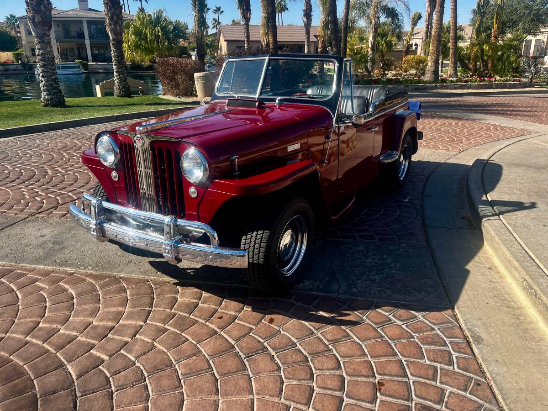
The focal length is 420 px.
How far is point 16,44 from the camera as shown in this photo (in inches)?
2411

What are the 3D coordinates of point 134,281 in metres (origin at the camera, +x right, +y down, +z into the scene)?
(-1.13, 0.62, 3.44)

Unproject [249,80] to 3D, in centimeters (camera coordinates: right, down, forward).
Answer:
(-24, -122, 412)

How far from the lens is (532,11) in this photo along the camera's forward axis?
39.0 metres

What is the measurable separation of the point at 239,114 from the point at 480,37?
2490cm

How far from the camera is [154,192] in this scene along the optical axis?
10.1 ft

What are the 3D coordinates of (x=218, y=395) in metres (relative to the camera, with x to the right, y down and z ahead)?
(-0.30, 1.02, 2.26)

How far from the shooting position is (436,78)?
19.5 meters

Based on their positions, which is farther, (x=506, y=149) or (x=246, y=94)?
(x=506, y=149)

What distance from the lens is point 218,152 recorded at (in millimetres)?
2793

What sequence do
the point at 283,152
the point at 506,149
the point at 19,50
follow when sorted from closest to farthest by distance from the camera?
the point at 283,152, the point at 506,149, the point at 19,50

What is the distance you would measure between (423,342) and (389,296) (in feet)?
1.83

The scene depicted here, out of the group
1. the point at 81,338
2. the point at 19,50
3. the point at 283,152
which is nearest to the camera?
the point at 81,338

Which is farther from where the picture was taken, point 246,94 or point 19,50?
point 19,50

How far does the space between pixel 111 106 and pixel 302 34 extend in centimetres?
3841

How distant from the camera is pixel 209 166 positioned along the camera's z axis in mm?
2740

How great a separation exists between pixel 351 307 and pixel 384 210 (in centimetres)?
215

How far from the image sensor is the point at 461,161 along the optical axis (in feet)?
23.0

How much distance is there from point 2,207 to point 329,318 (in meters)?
4.28

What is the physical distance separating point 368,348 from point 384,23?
1578 inches

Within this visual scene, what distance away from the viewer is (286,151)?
3.25 m

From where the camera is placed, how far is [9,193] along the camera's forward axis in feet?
18.1

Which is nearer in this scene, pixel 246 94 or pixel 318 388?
pixel 318 388
